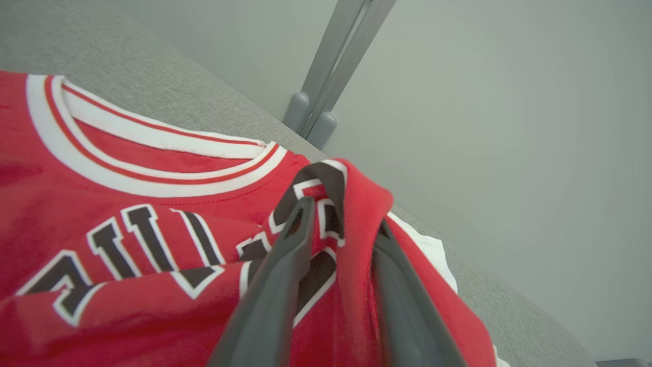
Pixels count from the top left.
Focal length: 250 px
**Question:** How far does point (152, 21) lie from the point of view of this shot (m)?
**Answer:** Around 0.52 m

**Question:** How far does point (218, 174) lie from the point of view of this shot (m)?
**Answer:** Around 0.18 m

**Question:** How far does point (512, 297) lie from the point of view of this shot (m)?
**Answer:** Around 0.28 m

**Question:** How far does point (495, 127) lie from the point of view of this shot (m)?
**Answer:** Around 0.41 m

